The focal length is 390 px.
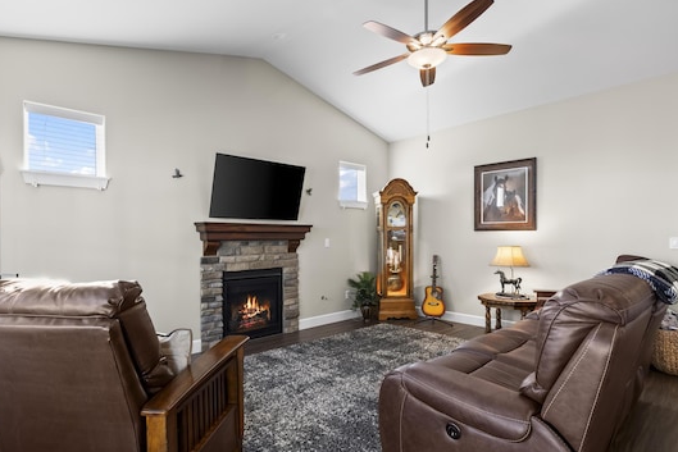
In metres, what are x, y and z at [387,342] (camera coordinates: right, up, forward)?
(0.53, -1.29, 4.37)

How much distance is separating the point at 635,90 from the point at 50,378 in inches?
210

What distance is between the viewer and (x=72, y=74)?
3.28m

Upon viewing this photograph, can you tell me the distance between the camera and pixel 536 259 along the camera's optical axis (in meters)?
4.86

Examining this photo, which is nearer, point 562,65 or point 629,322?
point 629,322

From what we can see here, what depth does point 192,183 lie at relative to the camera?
13.3ft

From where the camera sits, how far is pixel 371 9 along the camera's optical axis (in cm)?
350

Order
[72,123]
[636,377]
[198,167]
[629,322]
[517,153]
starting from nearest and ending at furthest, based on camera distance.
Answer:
1. [629,322]
2. [636,377]
3. [72,123]
4. [198,167]
5. [517,153]

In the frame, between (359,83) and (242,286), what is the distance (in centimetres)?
281

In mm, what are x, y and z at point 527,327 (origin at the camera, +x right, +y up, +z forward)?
(1393, -758, 3019)

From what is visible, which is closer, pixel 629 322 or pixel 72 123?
pixel 629 322

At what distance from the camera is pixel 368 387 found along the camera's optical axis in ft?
9.98

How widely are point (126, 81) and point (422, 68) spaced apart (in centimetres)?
270

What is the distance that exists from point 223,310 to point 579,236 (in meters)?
4.04

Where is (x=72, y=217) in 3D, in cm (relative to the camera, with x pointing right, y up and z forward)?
(-231, 8, 326)

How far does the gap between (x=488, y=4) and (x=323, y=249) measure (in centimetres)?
355

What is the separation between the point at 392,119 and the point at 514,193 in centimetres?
190

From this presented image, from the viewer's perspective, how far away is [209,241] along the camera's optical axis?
4.07 meters

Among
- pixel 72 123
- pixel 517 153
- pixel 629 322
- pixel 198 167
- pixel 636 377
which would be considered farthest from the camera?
pixel 517 153

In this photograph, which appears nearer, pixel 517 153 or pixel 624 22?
pixel 624 22

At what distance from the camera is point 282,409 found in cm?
262

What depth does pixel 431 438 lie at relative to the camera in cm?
166

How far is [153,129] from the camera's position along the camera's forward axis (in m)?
3.79
